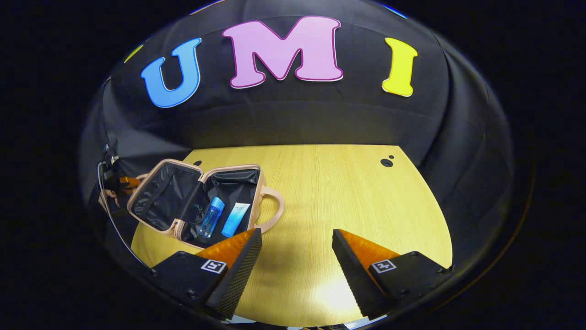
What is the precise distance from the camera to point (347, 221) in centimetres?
35.9

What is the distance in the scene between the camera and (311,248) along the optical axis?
0.308 m

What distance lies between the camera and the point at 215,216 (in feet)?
1.209

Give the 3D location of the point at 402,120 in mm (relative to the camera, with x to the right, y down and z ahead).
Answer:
(471, -239, 481)

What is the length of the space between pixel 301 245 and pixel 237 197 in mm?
258

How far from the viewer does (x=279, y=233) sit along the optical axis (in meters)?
0.350

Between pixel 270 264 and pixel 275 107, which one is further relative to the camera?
pixel 275 107

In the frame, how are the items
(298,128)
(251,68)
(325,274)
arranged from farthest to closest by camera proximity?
(298,128) → (251,68) → (325,274)

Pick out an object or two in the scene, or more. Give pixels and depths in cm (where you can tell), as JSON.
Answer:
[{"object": "blue-and-white tube", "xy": [236, 219], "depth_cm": 36.0}, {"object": "cable", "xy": [107, 206]}, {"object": "wooden table", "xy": [330, 192], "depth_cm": 44.5}, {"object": "pale pink suitcase", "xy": [201, 201], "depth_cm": 39.9}, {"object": "blue bottle", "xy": [212, 218], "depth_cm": 35.8}]

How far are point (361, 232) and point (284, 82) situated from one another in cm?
54.1

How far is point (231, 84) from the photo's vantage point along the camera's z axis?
0.374 metres

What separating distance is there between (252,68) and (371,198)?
0.582 metres

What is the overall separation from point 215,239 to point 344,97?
2.092 feet

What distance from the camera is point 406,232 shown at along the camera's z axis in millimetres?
289

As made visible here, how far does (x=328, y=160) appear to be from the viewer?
569 mm

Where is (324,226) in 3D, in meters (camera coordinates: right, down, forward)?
(0.080, 0.172, 0.354)

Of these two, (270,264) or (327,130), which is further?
(327,130)

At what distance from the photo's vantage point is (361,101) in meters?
0.439
